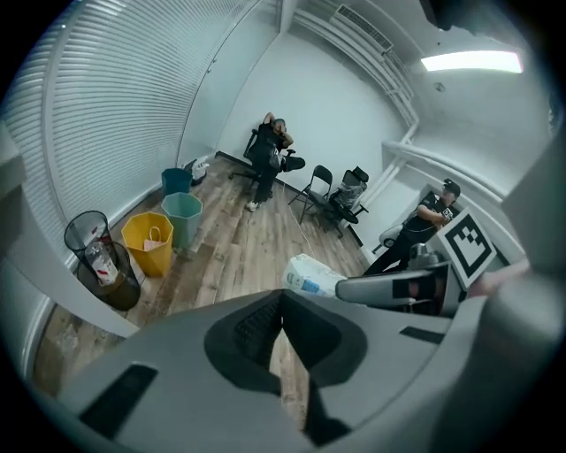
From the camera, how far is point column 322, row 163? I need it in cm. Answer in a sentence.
Point column 322, row 163 lies at roughly 233.2 centimetres from the camera.
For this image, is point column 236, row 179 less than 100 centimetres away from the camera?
no
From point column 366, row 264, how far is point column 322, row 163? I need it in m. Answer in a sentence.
The estimated distance from point column 322, row 163 to point column 366, row 264 is 2.023 metres.
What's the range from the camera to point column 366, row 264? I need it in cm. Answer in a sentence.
The camera is separated from point column 366, row 264 by 207.1 centimetres.
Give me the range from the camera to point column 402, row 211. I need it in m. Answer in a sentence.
From the viewpoint of this photo, point column 402, row 211 is 1.990 metres away.
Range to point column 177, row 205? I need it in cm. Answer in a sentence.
Point column 177, row 205 lies at roughly 68.3 centimetres from the camera.
